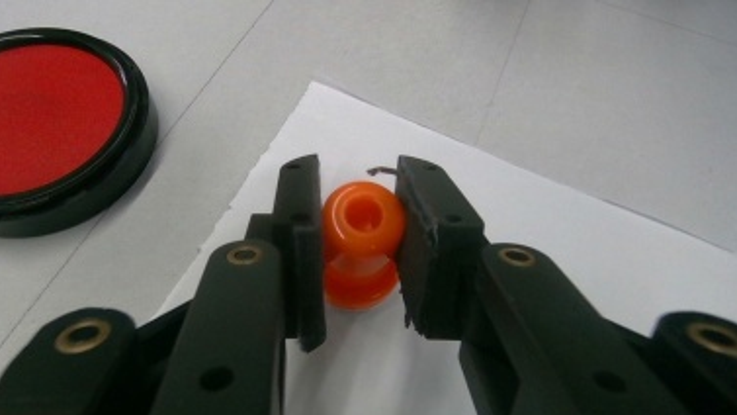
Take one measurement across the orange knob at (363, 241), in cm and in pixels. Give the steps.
Physical size ≈ 3.2 cm
Edges: (363, 183), (363, 308)
Size in the image = 308 - 183 = 125 px
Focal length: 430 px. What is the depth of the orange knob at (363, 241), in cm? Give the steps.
Depth = focal length × physical size / size in the image = 430 × 3.2 / 125 = 11.0 cm
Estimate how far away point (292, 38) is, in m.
0.155
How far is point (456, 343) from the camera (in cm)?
11.2
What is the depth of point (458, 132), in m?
0.141
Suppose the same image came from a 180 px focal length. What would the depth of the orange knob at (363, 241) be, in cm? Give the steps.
Depth = focal length × physical size / size in the image = 180 × 3.2 / 125 = 4.6 cm
